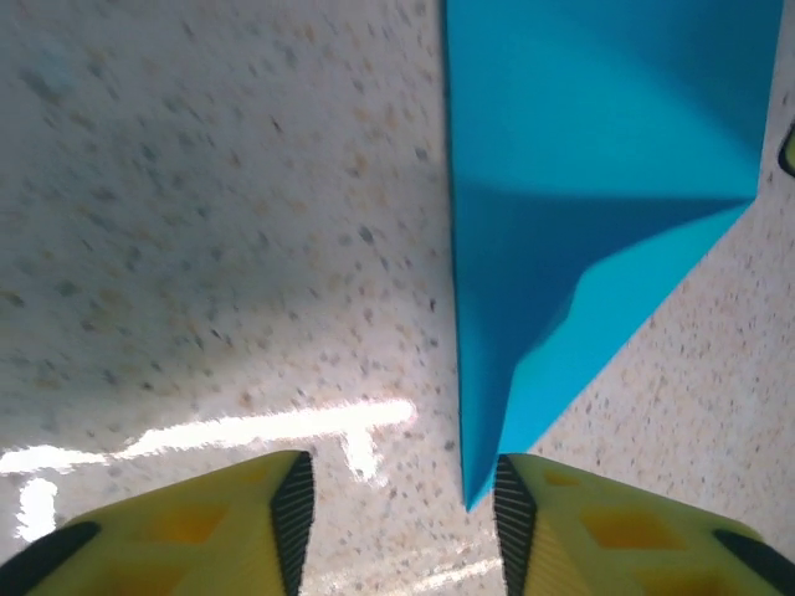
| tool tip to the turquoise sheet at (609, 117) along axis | 78 mm. |
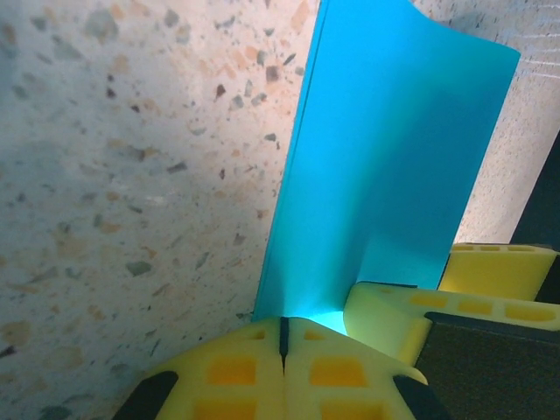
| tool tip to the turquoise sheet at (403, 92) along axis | 29 mm. |
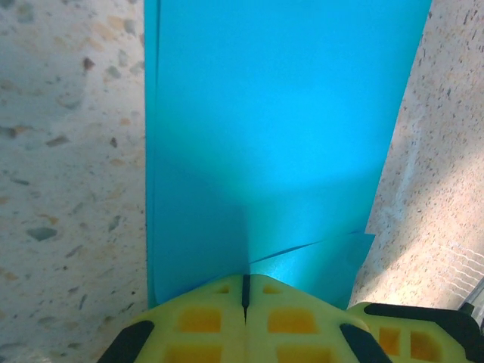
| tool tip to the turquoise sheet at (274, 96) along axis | 8 mm. |
